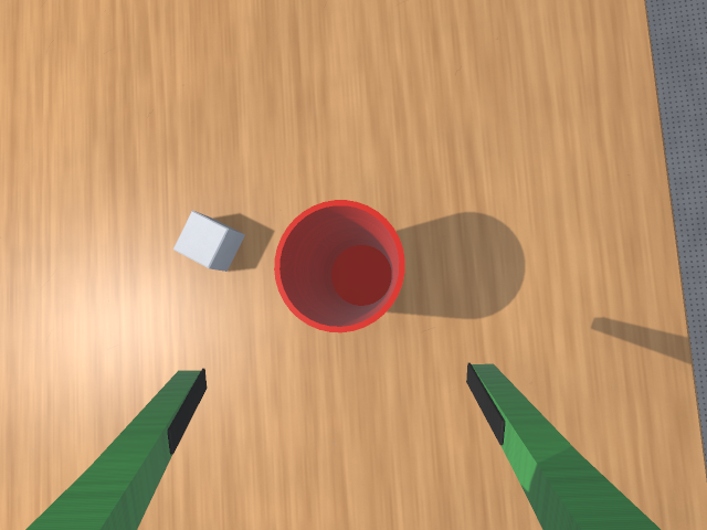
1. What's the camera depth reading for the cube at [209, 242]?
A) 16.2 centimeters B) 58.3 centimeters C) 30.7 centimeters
C)
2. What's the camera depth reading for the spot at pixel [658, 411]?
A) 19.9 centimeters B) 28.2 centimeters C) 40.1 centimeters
B)
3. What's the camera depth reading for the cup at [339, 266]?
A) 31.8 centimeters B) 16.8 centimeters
A)
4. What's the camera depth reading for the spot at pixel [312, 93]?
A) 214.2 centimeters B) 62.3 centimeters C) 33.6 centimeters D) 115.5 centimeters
C)
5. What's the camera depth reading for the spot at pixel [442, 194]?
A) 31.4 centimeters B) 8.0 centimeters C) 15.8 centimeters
A)
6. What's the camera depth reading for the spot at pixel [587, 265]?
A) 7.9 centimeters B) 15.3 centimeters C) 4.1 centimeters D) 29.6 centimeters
D)
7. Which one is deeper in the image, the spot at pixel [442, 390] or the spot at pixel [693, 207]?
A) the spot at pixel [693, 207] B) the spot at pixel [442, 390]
A)
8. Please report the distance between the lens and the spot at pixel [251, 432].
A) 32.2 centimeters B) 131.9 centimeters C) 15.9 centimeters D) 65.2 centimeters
A)
